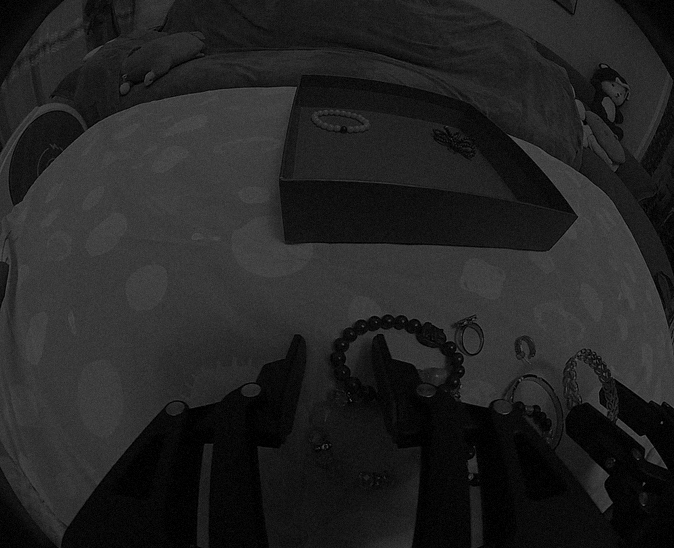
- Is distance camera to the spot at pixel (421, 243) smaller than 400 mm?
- yes
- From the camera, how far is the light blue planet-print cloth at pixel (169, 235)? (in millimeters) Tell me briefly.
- The depth is 153 mm.
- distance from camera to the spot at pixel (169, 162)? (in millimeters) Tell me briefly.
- The depth is 203 mm.
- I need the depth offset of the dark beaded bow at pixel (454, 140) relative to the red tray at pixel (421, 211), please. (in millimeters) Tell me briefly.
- About 119 mm further away.
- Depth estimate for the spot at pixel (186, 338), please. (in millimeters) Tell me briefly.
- Maybe 119 mm.
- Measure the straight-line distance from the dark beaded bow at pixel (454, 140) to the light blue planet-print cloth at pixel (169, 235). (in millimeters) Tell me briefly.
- Roughly 313 mm in a straight line.
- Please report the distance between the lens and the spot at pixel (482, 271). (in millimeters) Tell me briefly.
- Estimated at 165 mm.
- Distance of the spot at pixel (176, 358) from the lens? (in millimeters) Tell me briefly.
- About 112 mm from the camera.
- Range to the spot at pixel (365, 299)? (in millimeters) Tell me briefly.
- 144 mm.
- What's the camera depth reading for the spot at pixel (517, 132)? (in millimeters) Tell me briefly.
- Roughly 680 mm.
